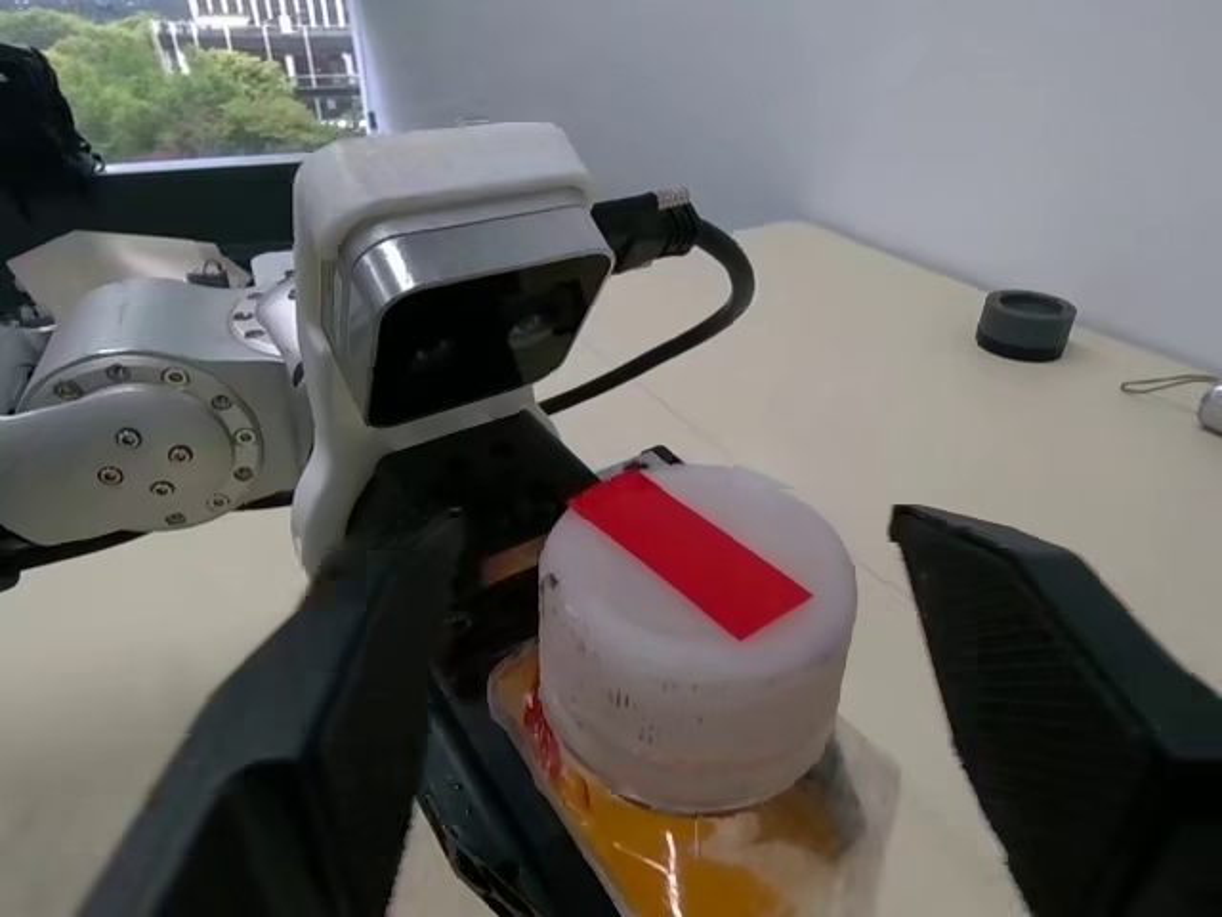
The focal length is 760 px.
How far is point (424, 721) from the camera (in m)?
0.082
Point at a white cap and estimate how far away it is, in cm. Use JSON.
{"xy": [694, 717], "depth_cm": 8.7}
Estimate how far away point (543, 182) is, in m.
0.121
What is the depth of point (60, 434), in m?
0.177
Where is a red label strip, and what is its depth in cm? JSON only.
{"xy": [715, 572], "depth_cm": 9.7}
